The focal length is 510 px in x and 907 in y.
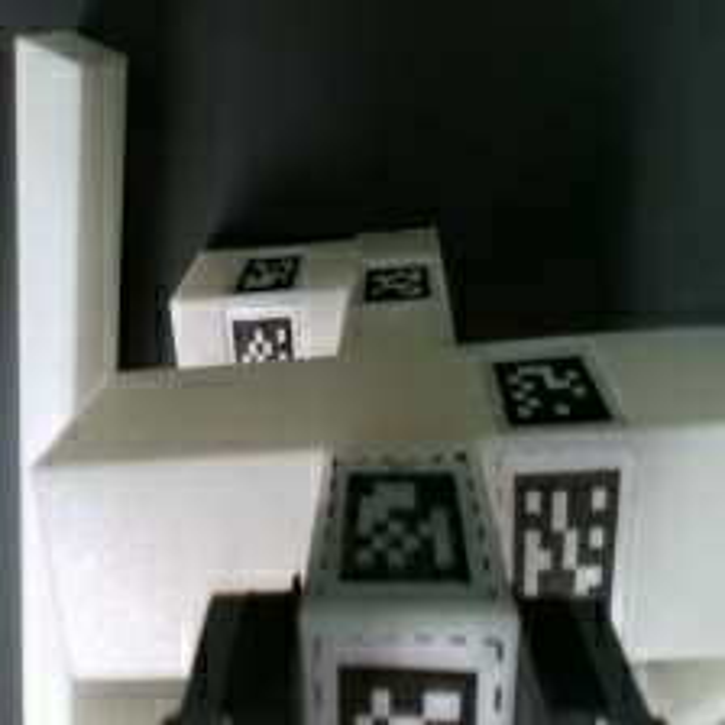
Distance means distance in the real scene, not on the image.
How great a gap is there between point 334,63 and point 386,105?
0.020 meters

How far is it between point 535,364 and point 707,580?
41 millimetres

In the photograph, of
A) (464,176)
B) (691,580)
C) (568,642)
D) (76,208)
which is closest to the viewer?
(568,642)

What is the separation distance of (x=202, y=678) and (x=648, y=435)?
0.082 meters

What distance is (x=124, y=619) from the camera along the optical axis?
0.368ft

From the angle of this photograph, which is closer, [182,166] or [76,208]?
[76,208]

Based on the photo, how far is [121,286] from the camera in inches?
7.93

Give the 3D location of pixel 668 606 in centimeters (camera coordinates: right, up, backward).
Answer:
(6.1, -2.9, -10.5)

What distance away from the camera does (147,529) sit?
10.7 cm

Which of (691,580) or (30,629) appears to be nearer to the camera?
(691,580)

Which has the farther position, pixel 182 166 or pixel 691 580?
pixel 182 166

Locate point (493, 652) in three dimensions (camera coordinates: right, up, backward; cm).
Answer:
(1.7, -2.3, -7.0)

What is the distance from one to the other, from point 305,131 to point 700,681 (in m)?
0.151

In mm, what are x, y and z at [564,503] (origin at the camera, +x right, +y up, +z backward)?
(39, -16, -101)

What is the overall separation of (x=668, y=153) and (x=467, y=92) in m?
0.073

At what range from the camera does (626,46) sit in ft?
0.584

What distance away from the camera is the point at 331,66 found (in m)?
0.184

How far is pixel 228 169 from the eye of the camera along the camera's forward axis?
193mm

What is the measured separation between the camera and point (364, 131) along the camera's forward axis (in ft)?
0.616

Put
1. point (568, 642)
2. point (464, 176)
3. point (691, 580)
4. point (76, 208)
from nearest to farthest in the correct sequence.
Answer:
point (568, 642) → point (691, 580) → point (76, 208) → point (464, 176)

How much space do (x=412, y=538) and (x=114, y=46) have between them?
16.5 centimetres

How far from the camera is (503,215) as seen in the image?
19.2 centimetres

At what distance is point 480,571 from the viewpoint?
7.4cm
